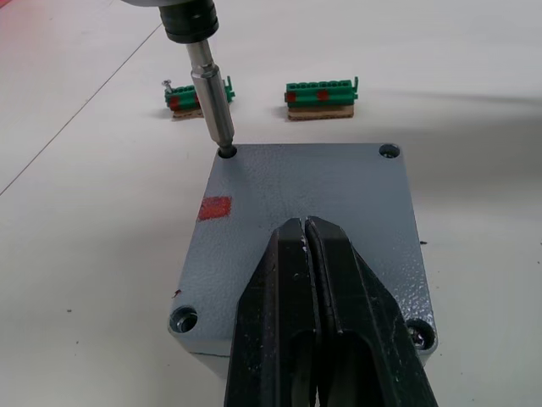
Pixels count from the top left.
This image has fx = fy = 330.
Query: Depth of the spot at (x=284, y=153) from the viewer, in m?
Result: 0.125
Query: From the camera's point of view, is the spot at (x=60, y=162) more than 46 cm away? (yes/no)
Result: No
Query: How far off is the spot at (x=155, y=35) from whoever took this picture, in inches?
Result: 13.2
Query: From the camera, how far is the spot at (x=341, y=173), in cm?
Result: 11.7
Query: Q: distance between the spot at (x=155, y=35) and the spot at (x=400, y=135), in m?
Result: 0.268
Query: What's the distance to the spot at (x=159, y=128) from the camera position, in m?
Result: 0.240
